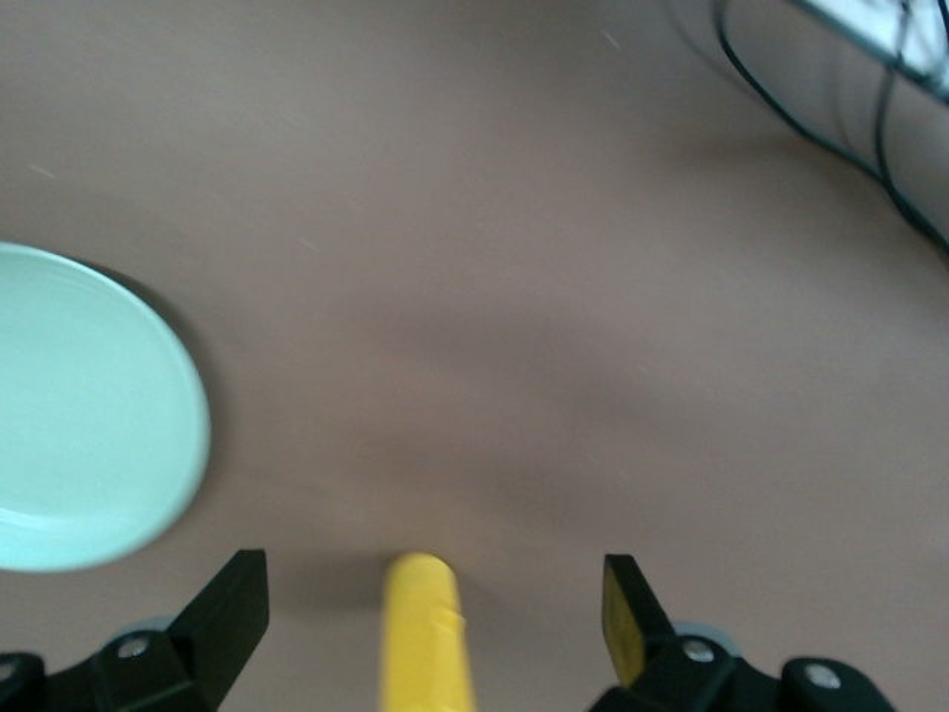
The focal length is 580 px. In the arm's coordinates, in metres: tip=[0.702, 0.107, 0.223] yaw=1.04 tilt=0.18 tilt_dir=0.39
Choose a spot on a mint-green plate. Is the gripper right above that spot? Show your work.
Mint-green plate: pixel (104, 404)
Going straight down, the gripper lands at: (409, 374)
Offset right in the image ~ -0.190 m
Offset up in the image ~ -0.008 m
Image right, in the arm's axes = (cos(yaw), sin(yaw)) = (cos(1.04), sin(1.04)) = (0.506, 0.862)
Image up, in the arm's axes = (-sin(yaw), cos(yaw)) = (-0.862, 0.506)
Move = offset right * image right + offset up * image up = -0.190 * (0.506, 0.862) + (-0.008) * (-0.862, 0.506) = (-0.089, -0.168) m
Goal = tip + move = (0.702, 0.107) + (-0.089, -0.168) = (0.613, -0.061) m
Length of the move = sqrt((-0.089)**2 + (-0.168)**2) = 0.190 m
Lined up (within 0.02 m)? 0.190 >= 0.02, so no
